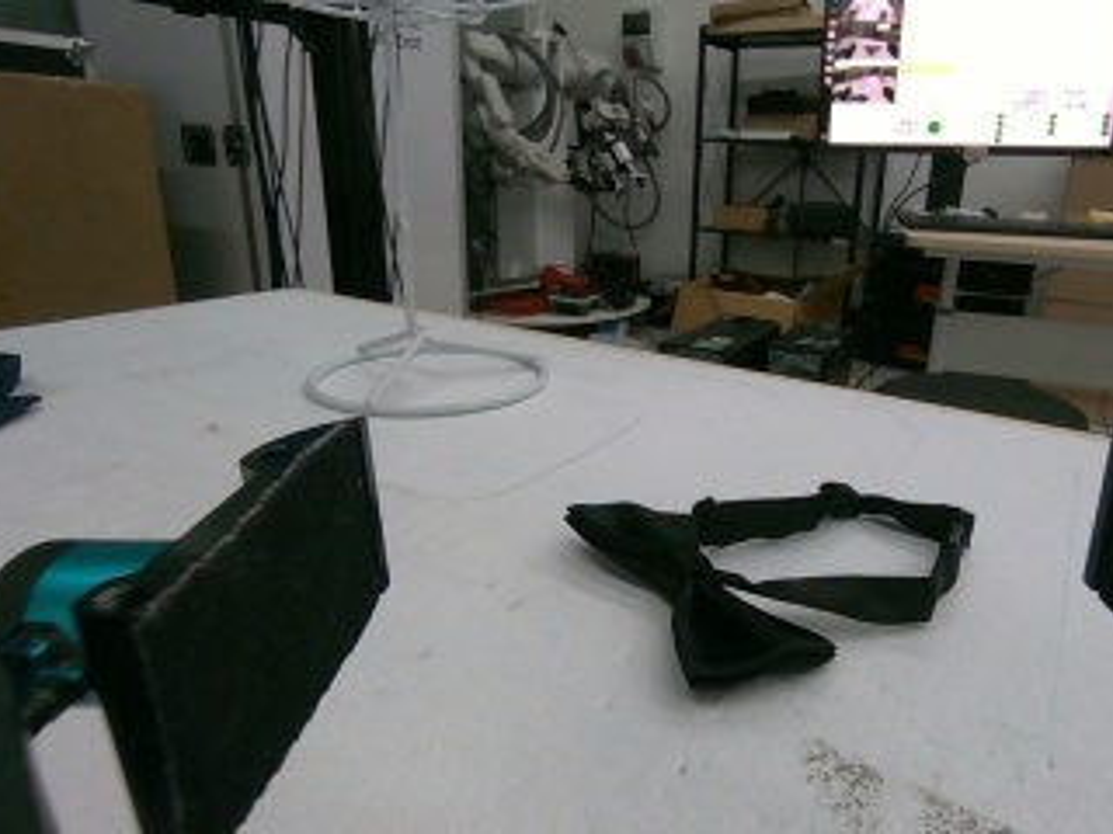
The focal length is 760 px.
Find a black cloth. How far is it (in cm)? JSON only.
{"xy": [739, 644], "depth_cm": 20.0}
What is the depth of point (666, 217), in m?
3.525
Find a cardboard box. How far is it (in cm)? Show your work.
Location: (815, 300)
Endpoints: (678, 309), (847, 294)
Size in pixels = √((847 − 678)² + (309 − 294)²) = 170 px
Physical size ≈ 63.5 cm
Depth = focal length × physical size ÷ size in pixels = 760 × 63.5 ÷ 170 = 283.9 cm
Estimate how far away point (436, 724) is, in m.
0.184
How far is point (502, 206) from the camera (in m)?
3.138
